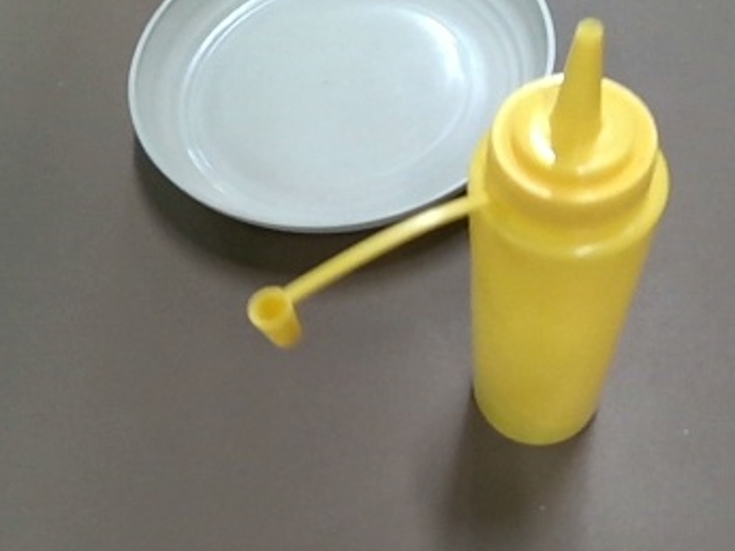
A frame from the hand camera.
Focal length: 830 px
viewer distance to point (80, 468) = 323 millimetres.
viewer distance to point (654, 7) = 408 millimetres.
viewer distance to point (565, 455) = 301 millimetres.
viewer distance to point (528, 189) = 184 millimetres.
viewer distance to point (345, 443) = 314 millimetres.
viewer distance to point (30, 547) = 310 millimetres.
